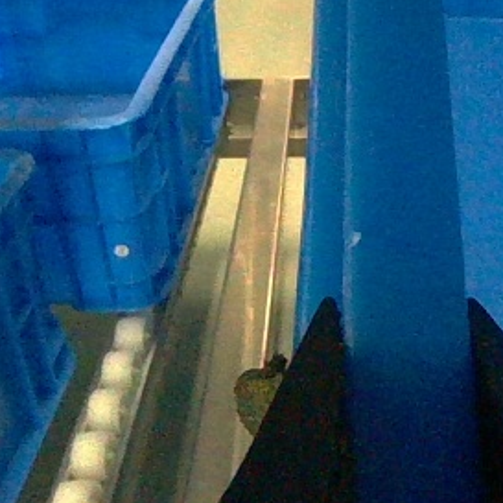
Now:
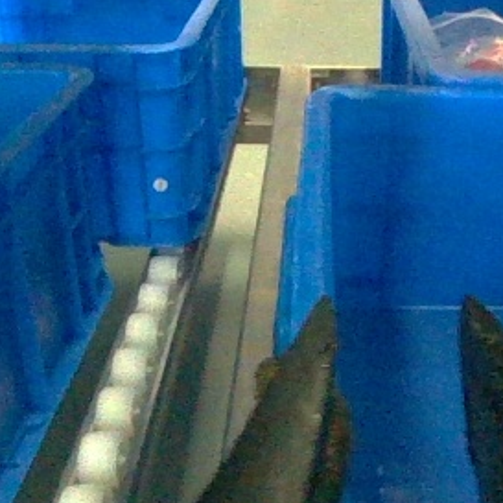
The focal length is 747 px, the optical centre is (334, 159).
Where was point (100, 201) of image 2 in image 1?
[61, 268]
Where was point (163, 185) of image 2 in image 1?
[124, 251]
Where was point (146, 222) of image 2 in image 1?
[109, 287]
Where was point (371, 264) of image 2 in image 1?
hidden
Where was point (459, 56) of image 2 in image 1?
hidden
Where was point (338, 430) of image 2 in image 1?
on the gripper
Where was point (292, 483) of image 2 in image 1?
on the gripper
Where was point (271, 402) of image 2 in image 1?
on the gripper
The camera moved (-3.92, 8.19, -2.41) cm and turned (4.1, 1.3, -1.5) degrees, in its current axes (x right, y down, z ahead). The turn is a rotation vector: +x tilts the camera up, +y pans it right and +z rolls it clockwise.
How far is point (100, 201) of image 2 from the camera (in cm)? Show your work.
Match in image 1: (61, 268)
Lens distortion: small
With the camera's turn undone = (61, 268) rotated by (-4.1, -1.3, 1.5) degrees = (34, 317)
Parallax in y = 317 − 201 = 116 px
Pixels from centre = 317 − 159 = 158 px
Depth = (focal length × move down − pixels from centre × move ahead) ÷ parallax = (747 × 8.19 − 158 × (-2.41)) ÷ 116 = (6117.93 − (-380.78)) ÷ 116 = 6498.71 ÷ 116 = 56.0 cm
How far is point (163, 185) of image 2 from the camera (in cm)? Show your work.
Match in image 1: (124, 251)
Lens distortion: small
With the camera's turn undone = (124, 251) rotated by (-4.1, -1.3, 1.5) degrees = (100, 301)
Parallax in y = 301 − 185 = 116 px
Pixels from centre = 301 − 159 = 142 px
Depth = (focal length × move down − pixels from centre × move ahead) ÷ parallax = (747 × 8.19 − 142 × (-2.41)) ÷ 116 = (6117.93 − (-342.22)) ÷ 116 = 6460.15 ÷ 116 = 55.7 cm
